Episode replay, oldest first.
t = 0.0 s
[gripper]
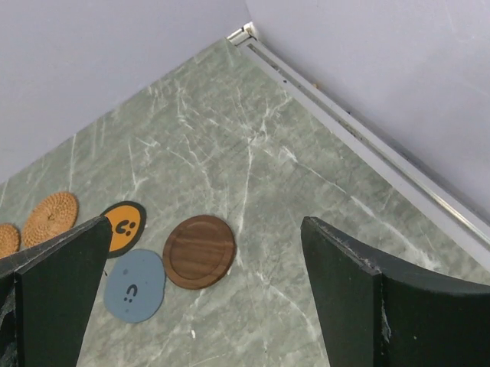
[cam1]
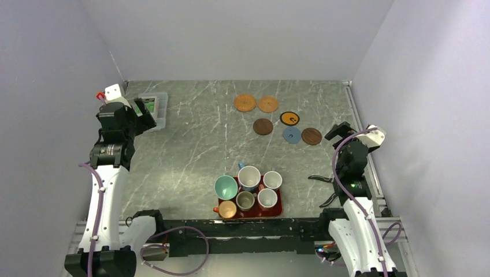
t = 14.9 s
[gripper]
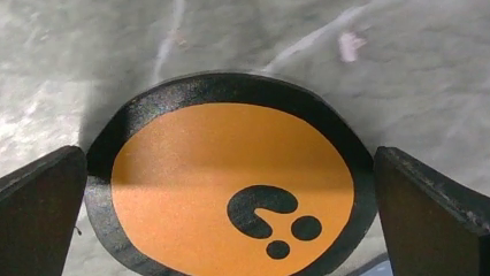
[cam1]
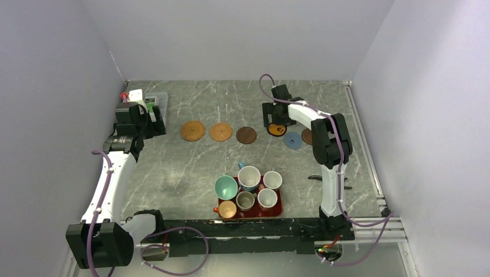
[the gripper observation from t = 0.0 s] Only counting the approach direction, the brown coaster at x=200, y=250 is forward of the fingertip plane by 106 millimeters.
